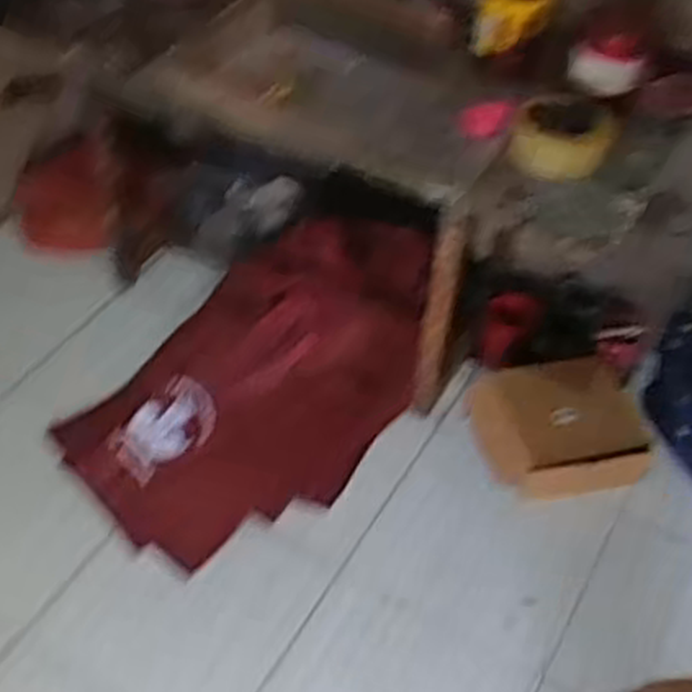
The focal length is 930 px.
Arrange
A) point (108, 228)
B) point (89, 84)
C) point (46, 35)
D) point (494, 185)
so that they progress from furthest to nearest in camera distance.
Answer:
1. point (108, 228)
2. point (46, 35)
3. point (89, 84)
4. point (494, 185)

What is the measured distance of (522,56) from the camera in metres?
1.628

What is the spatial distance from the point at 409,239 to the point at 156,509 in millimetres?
720

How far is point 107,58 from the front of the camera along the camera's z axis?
1.604 m

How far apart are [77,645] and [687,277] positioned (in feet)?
4.568

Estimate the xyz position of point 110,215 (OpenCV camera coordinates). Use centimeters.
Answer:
(-51.6, -28.5, 206.5)

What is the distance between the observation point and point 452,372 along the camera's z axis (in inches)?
74.76

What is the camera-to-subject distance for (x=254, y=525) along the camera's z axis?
178.5 centimetres

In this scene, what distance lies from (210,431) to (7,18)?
83.4 centimetres

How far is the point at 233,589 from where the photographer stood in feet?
5.706

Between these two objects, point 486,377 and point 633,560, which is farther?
point 486,377

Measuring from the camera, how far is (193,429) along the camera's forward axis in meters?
1.828

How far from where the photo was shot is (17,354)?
2163 millimetres

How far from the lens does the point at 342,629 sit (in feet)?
5.491

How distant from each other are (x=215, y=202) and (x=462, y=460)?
799mm

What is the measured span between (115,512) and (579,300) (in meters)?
1.052

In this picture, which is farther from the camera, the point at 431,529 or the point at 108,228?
the point at 108,228

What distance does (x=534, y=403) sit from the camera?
185.6cm

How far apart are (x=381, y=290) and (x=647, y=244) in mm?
546

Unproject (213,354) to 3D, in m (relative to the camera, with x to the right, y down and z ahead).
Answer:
(-0.267, 0.017, 1.887)

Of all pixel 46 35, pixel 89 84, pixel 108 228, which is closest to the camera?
pixel 89 84

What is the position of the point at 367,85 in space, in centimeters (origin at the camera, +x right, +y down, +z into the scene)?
(3.8, -46.6, 170.7)

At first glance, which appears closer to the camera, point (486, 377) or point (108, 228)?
point (486, 377)
